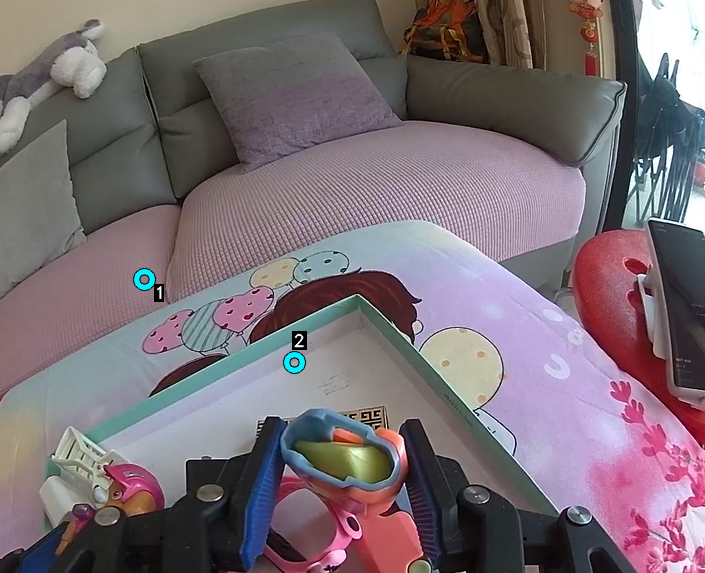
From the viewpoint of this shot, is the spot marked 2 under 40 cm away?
yes
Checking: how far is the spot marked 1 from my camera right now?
about 48.3 cm
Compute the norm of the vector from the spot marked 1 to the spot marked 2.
about 37.0 cm
